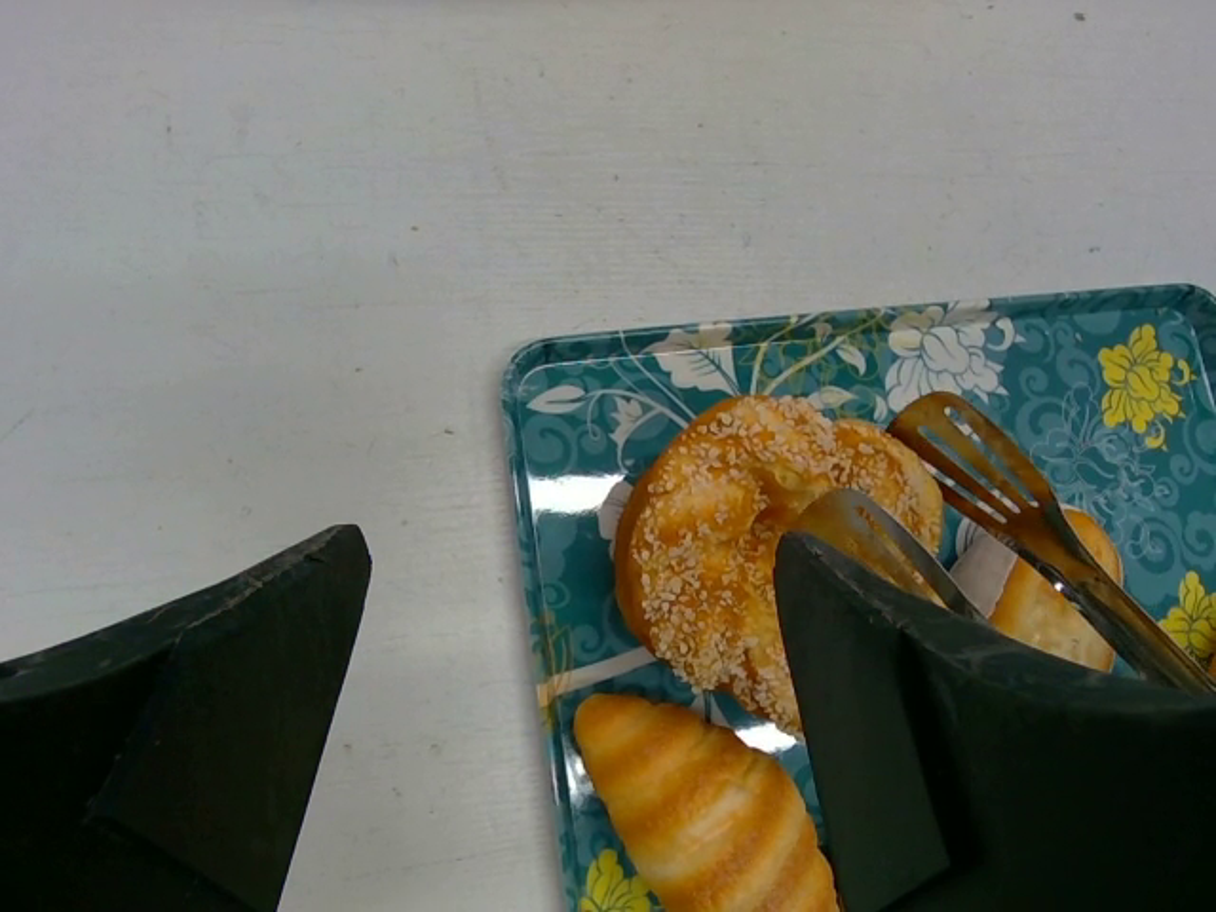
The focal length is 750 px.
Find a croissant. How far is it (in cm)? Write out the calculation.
Position in the image: (707, 812)
Edges: (625, 846), (783, 770)
Span in the image = sqrt((783 - 625)^2 + (846 - 770)^2) = 175 px
True span: about 6.6 cm
Distance = focal length * true span / span in the image = 750 * 6.6 / 175 = 28.3 cm
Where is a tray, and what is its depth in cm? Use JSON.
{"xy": [1091, 375], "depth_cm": 37.7}
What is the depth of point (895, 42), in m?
0.396
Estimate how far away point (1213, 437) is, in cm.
38.3
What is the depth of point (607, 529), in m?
0.326
